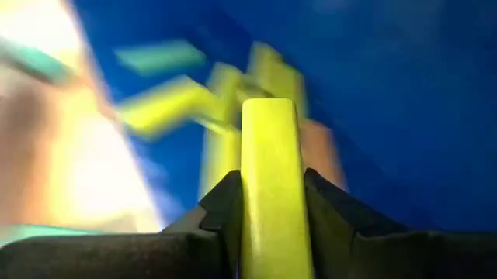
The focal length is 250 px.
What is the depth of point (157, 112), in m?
0.23
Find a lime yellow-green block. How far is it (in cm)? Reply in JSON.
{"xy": [275, 235], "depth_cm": 8.4}
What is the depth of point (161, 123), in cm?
22.2
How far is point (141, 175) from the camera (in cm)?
20.2
